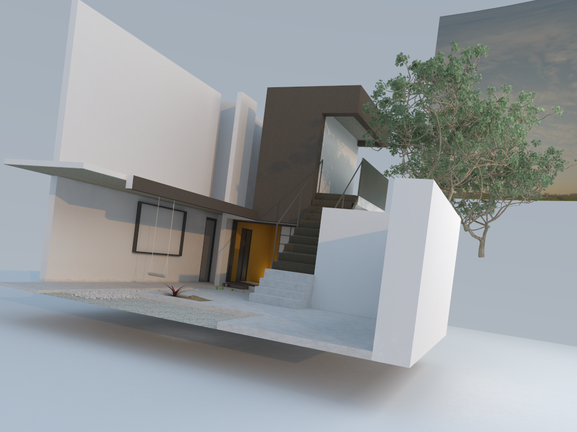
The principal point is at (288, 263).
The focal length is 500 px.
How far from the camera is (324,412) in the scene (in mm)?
6052

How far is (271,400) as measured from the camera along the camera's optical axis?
247 inches

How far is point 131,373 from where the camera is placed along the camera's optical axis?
6.74 meters

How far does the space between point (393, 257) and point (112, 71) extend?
8305 mm

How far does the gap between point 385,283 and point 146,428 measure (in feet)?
10.9

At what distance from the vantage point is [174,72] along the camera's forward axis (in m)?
13.1

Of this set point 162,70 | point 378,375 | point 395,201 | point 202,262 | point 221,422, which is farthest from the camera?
point 202,262

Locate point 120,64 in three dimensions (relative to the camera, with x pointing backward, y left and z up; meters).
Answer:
(-11.35, 3.82, 4.54)

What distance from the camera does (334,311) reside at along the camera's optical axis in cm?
1080

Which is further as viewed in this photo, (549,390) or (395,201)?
(549,390)

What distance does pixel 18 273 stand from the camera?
17.9 meters

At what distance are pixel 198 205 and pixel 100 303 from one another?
12.2ft

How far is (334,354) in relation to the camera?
9886 millimetres

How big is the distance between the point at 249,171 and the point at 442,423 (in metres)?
12.8

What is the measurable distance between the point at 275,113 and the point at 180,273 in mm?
5272

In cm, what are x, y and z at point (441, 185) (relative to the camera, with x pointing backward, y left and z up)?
(-1846, -568, 289)

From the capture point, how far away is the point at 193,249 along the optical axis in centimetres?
1484

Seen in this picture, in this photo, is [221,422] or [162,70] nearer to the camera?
[221,422]

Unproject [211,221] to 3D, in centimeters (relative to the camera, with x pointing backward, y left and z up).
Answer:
(-1561, 243, 129)

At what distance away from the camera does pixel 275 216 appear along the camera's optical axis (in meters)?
13.8

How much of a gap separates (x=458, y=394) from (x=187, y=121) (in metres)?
10.1

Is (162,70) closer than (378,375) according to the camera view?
No

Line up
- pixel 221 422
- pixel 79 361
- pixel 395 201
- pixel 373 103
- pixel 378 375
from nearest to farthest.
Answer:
pixel 221 422, pixel 395 201, pixel 79 361, pixel 378 375, pixel 373 103
